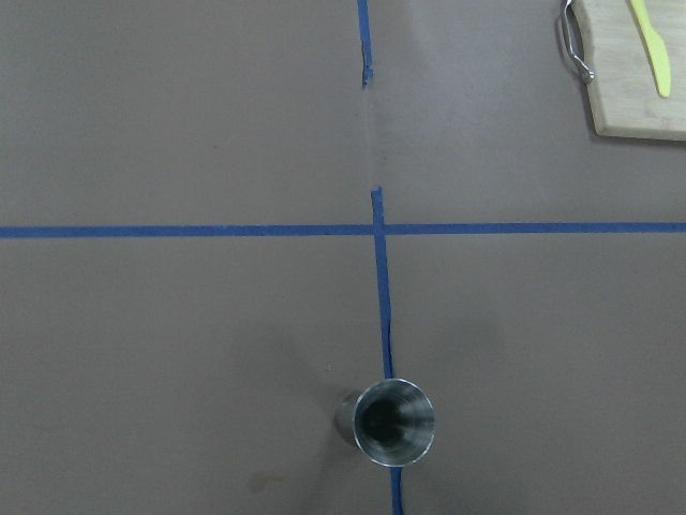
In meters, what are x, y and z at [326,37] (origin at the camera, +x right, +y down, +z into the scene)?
(-0.017, -0.220, 0.492)

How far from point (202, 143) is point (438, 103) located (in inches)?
9.00

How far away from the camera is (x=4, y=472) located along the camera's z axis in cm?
35.1

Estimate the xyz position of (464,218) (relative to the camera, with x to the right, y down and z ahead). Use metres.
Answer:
(0.110, -0.038, 0.455)

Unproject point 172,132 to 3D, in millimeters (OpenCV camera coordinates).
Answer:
(-152, -113, 442)

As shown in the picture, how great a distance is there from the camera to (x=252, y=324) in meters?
0.40

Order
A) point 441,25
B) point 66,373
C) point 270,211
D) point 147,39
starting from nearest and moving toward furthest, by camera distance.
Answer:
point 66,373 < point 270,211 < point 147,39 < point 441,25

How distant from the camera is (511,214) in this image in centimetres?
46.2

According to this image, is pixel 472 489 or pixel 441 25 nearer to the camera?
pixel 472 489

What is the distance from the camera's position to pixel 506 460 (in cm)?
39.8

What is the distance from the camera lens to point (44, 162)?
419mm

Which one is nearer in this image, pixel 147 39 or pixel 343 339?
pixel 343 339

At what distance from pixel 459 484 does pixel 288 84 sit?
1.242 feet

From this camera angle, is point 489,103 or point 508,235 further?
point 489,103

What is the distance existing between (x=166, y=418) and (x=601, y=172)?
0.45m

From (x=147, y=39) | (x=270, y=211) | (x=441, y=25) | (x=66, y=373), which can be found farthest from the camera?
(x=441, y=25)

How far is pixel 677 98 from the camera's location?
0.51 metres

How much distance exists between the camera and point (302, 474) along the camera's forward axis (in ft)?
1.23

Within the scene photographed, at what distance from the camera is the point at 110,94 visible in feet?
1.46

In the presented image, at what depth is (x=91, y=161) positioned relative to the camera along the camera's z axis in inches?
16.71

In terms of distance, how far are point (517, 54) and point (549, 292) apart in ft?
0.83

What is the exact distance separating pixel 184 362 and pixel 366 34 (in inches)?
14.02

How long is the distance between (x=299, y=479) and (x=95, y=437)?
0.15m
